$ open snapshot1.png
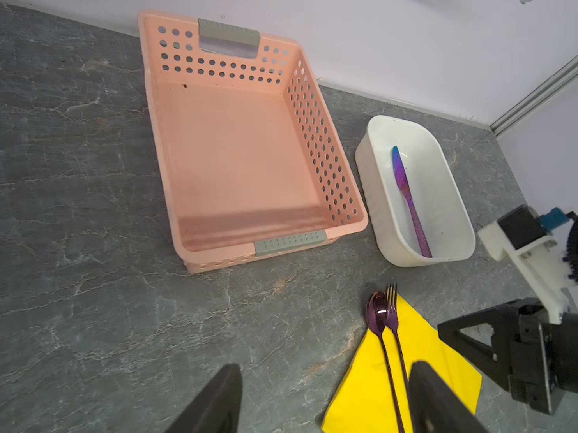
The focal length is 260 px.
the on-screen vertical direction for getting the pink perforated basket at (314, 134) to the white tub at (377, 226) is down
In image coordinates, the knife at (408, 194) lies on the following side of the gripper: right.
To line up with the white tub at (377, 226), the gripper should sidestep right.
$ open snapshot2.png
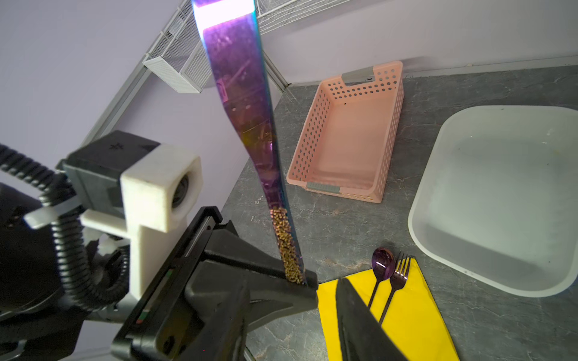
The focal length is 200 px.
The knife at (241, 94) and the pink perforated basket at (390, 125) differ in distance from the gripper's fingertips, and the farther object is the pink perforated basket.
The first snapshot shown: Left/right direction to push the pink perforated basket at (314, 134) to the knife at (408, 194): right.
